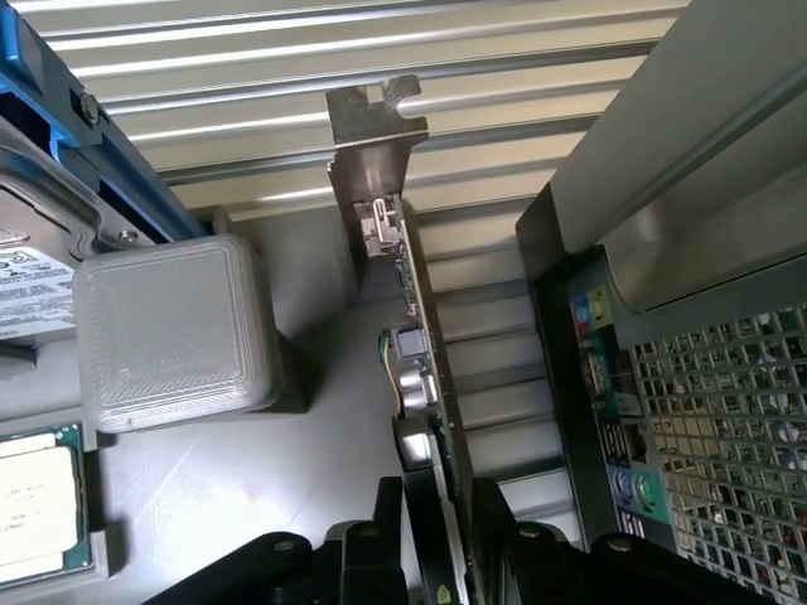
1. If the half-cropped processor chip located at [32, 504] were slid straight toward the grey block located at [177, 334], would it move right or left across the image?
Right.
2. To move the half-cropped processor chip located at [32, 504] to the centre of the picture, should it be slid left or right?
Right.
